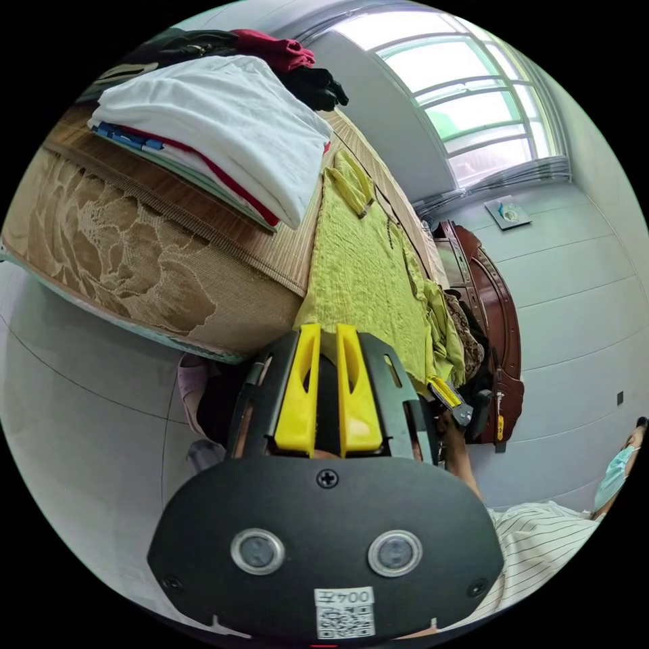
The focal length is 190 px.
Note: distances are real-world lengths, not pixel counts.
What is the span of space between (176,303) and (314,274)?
0.215 meters

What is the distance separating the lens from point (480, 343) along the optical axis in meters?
1.179

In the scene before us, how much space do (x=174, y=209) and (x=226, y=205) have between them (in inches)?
2.92

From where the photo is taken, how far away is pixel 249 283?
0.801ft

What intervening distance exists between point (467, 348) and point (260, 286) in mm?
1436

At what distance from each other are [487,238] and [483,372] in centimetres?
225.1

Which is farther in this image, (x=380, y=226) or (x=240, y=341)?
(x=380, y=226)

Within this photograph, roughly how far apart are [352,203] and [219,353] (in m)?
0.544

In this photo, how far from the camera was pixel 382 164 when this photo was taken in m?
1.411

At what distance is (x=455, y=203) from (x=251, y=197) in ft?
12.418

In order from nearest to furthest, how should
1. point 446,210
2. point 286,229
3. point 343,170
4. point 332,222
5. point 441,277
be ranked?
point 286,229 < point 332,222 < point 343,170 < point 441,277 < point 446,210

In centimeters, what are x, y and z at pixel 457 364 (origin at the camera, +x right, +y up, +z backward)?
(80.8, -20.7, -100.4)

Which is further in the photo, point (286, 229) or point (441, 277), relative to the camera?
point (441, 277)

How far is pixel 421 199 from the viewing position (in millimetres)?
2536

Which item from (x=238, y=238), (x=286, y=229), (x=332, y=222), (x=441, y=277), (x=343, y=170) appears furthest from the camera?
(x=441, y=277)

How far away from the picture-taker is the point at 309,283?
29.2 centimetres

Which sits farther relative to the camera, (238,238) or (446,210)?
(446,210)

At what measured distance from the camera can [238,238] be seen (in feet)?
0.712

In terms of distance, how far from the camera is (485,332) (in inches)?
61.97

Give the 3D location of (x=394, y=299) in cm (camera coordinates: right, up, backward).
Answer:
(22.4, 10.5, -59.8)

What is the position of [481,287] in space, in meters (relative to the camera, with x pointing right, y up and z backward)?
(1.907, 0.531, -1.846)

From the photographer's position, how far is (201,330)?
0.909 feet

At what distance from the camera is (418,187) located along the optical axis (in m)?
2.341
